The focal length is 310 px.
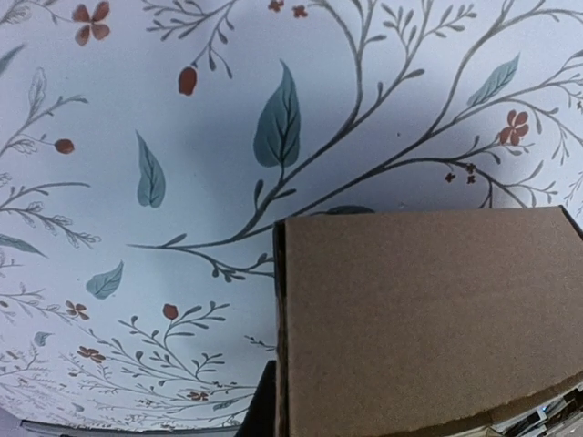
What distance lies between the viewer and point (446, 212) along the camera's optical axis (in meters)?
0.085

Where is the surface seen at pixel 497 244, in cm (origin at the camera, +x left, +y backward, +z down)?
(-5.9, -7.4, 0.9)

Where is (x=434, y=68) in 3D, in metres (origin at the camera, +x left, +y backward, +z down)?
(-0.045, -0.081, -0.045)

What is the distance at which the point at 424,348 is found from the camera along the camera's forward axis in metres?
0.055

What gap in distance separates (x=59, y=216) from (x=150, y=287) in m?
0.049

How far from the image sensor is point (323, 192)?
103 millimetres

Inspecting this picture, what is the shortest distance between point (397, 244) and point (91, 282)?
127mm

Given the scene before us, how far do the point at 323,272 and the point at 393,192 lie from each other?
4.9 cm

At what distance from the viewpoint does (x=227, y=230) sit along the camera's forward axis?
4.27 inches

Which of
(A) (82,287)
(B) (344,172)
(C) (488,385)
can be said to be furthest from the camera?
(A) (82,287)

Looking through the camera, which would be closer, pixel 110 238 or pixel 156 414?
pixel 110 238

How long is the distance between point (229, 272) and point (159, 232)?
0.031 m

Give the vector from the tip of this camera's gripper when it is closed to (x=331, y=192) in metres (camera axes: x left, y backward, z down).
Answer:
(-0.014, -0.011, -0.060)

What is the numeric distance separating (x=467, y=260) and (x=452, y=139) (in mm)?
46

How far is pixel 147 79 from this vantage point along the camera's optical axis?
0.078 meters

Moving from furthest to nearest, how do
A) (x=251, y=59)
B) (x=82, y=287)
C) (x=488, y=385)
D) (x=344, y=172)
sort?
(x=82, y=287)
(x=344, y=172)
(x=251, y=59)
(x=488, y=385)

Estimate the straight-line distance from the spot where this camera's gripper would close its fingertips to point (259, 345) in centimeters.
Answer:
6.1

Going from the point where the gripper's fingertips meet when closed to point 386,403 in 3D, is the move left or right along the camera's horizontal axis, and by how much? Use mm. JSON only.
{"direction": "right", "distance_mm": 17}

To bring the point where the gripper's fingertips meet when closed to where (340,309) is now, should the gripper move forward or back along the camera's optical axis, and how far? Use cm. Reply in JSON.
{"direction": "back", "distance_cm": 2.9}

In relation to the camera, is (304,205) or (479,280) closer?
(479,280)

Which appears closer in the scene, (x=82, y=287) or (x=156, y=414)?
(x=82, y=287)

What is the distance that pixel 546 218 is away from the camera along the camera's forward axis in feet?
0.270

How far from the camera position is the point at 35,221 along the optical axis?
0.326ft

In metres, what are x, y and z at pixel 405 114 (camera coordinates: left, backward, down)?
(-0.037, -0.090, -0.031)

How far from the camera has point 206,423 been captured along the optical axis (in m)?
0.217

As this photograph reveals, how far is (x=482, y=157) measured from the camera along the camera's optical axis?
10.0cm
